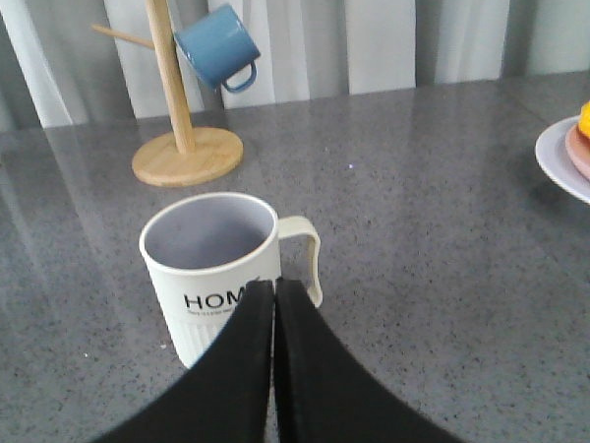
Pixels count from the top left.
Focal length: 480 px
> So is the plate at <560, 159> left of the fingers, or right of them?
Right!
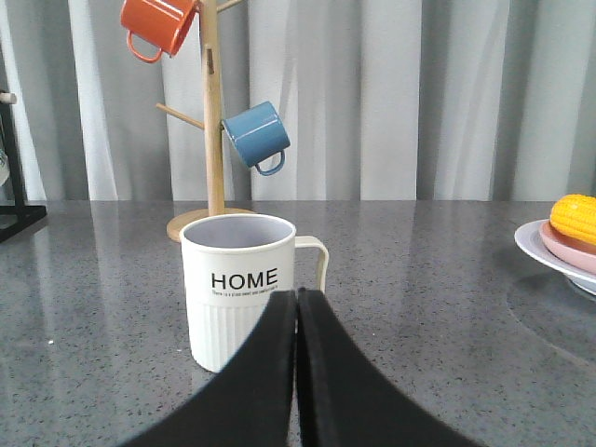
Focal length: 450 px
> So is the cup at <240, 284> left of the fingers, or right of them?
Left!
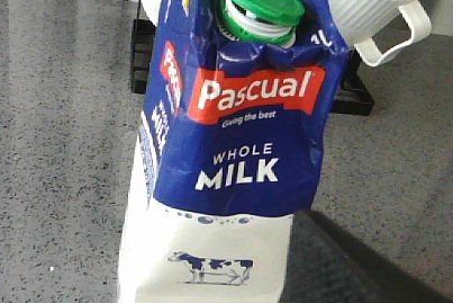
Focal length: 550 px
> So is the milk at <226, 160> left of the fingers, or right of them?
Right!
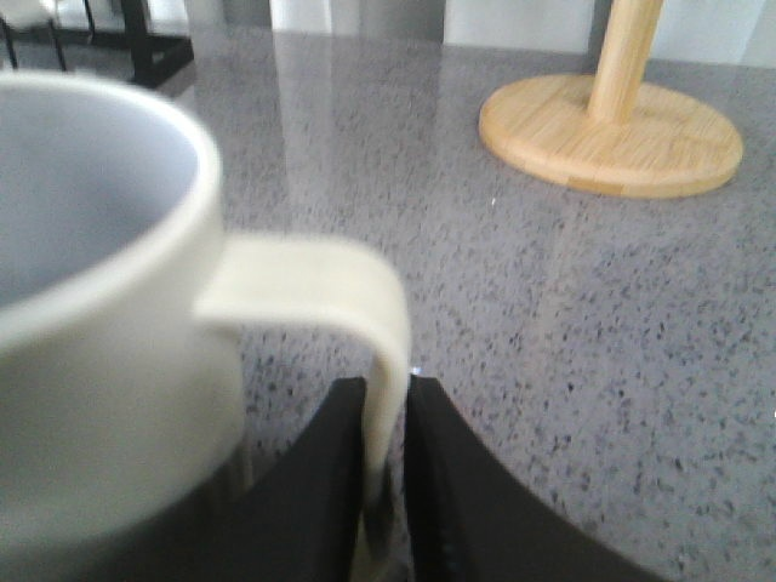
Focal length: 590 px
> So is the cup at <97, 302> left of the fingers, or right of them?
Left!
